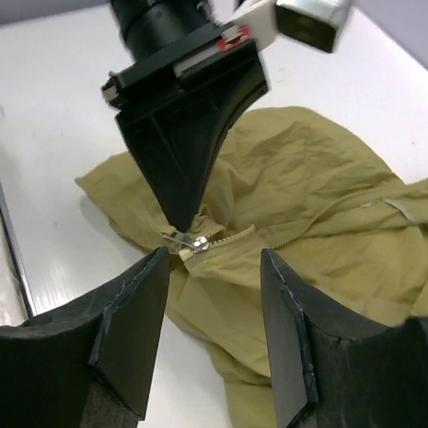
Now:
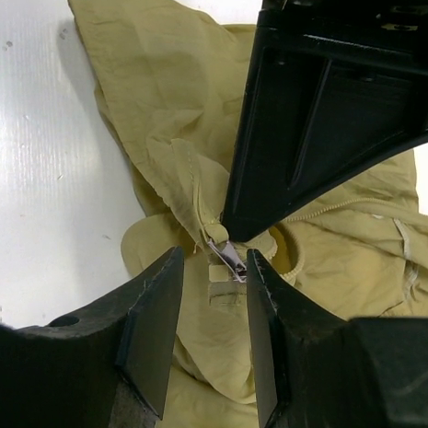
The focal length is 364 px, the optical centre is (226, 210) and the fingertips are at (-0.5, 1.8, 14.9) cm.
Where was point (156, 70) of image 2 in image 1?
[137, 188]
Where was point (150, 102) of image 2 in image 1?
[140, 206]
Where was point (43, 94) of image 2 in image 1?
[81, 243]
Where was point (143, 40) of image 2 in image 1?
[122, 177]
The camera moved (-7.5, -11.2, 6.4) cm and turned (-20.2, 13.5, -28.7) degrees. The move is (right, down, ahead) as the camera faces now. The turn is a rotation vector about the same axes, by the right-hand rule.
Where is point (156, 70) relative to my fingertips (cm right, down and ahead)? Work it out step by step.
Same point in image 1: (137, 188)
Lens distortion: small
Without the rotation = (137, 188) rotated by (20.2, -13.5, 28.7) degrees = (88, -28)
Disparity in y = -28 - 70 = -98 px
Pixels from centre = -28 - 210 = -238 px
Depth = (focal length * move down - pixels from centre * move ahead) / disparity = (364 * (-11.2) - (-238) * 6.4) / (-98) = (-4076.8 - (-1523.2)) / (-98) = -2553.6 / (-98) = 26.1 cm
Right of the camera ~ -5.0 cm
Down from the camera ~ -10.2 cm
From the fingertips = (right, down, depth) - fingertips = (-5.0, -10.2, 26.1) - (-0.5, 1.8, 14.9) = (-4.5, -12.0, 11.2) cm
Between the fingers? no
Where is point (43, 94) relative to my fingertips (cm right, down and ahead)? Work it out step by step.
Same point in image 1: (81, 243)
Lens distortion: small
Without the rotation = (81, 243) rotated by (20.2, -13.5, 28.7) degrees = (-5, -4)
Disparity in y = -4 - 94 = -98 px
Pixels from centre = -4 - 210 = -214 px
Depth = (focal length * move down - pixels from centre * move ahead) / disparity = (364 * (-11.2) - (-214) * 6.4) / (-98) = (-4076.8 - (-1369.6)) / (-98) = -2707.2 / (-98) = 27.6 cm
Right of the camera ~ -14.0 cm
Down from the camera ~ -9.0 cm
From the fingertips = (right, down, depth) - fingertips = (-14.0, -9.0, 27.6) - (-0.5, 1.8, 14.9) = (-13.5, -10.8, 12.7) cm
Between the fingers? no
